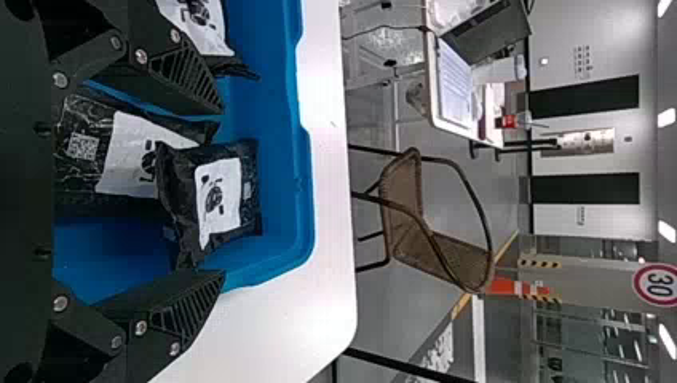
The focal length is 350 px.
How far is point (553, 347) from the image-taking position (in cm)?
608.2

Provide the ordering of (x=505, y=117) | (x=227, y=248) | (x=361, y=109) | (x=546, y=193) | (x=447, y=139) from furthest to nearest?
(x=546, y=193) → (x=447, y=139) → (x=361, y=109) → (x=505, y=117) → (x=227, y=248)

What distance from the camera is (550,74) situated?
7.17 metres

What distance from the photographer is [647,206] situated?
6.85 meters

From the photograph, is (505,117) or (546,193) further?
(546,193)

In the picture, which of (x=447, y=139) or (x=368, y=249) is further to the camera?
(x=447, y=139)

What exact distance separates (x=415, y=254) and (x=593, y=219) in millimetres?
7756

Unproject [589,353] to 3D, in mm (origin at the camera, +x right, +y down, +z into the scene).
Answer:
(4145, 2750, 5771)

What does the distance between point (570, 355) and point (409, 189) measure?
6.35 meters

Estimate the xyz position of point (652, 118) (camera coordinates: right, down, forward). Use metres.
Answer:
(5.905, -1.365, 6.572)

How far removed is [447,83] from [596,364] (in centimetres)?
685.0

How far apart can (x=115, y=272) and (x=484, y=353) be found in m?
4.91

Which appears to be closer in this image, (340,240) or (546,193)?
(340,240)

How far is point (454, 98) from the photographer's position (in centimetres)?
112.8

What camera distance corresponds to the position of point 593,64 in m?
6.75

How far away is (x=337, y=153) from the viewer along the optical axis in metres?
0.49

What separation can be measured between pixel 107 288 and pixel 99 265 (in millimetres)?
35

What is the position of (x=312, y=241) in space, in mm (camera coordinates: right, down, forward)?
(-28, 47, 313)

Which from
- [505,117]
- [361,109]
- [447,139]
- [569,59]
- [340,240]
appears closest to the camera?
[340,240]

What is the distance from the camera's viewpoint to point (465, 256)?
1520 mm

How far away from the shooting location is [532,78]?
7.35 metres

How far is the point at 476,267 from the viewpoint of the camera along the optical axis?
1.46 meters

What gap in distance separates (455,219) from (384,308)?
1811 mm
